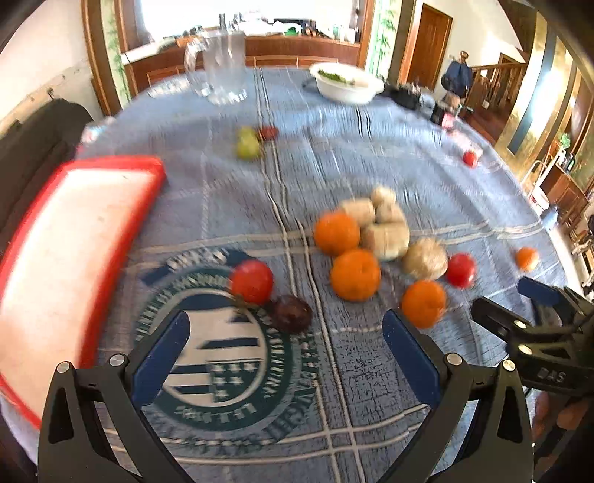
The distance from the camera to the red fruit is 269 millimeters.
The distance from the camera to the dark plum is 138 millimeters.
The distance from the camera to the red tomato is 143 millimeters.
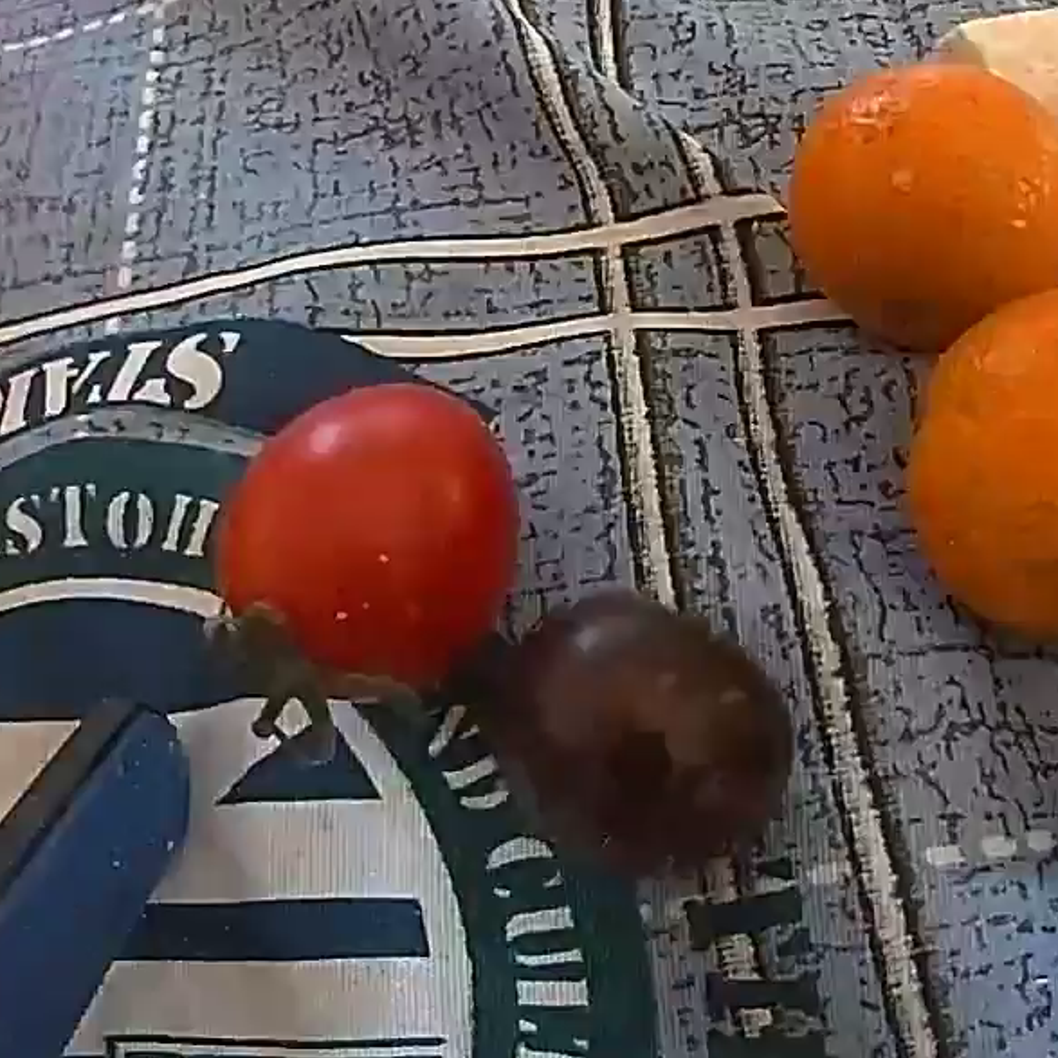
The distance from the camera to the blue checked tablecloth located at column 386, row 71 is 160 millimeters.
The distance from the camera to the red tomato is 98 millimeters.
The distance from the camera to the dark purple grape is 94 millimeters.
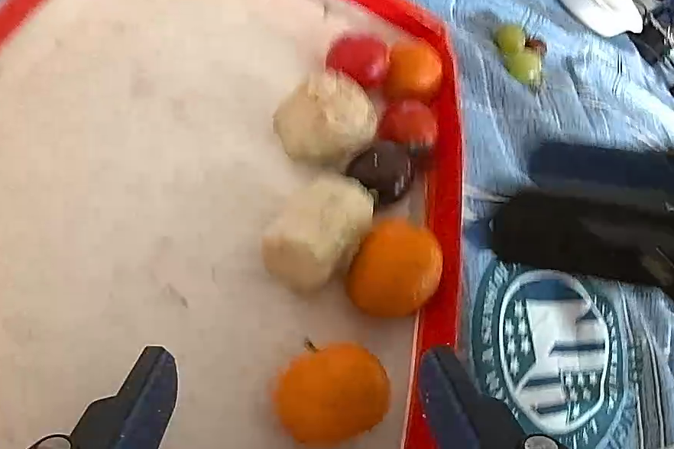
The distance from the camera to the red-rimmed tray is 161 millimeters.
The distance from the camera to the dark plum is 190 millimeters.
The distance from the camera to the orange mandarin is 127 millimeters.
